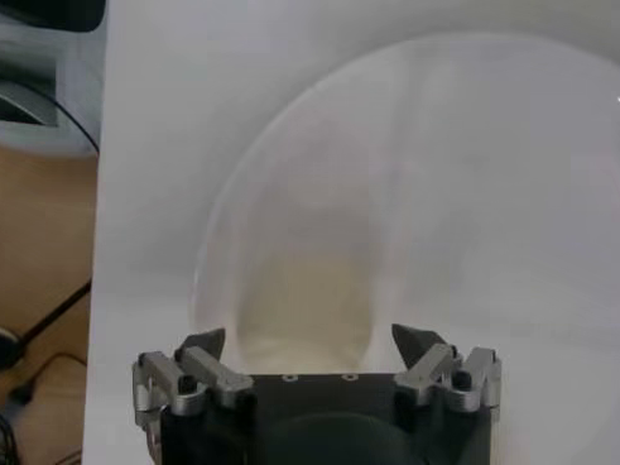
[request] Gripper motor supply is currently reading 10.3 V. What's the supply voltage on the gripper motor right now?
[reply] The gripper motor supply is at 10.3 V.
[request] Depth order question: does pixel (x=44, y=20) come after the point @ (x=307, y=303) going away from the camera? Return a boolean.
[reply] true
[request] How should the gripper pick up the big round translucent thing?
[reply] Pinch it gently by the rim.
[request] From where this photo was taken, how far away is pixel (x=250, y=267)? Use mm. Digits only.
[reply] 244
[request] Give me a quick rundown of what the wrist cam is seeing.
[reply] The gripper is open over a white surface with a large, pale, round translucent item on it, partly out of frame on the right. There's a yellowish patch showing in or through that item, just ahead of the jaws. Off the left edge of the surface you can see a tan-brown floor with some black cables and dark equipment.
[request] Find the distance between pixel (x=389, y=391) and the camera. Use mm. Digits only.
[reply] 157
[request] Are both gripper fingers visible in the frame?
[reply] Yes, both are visible.
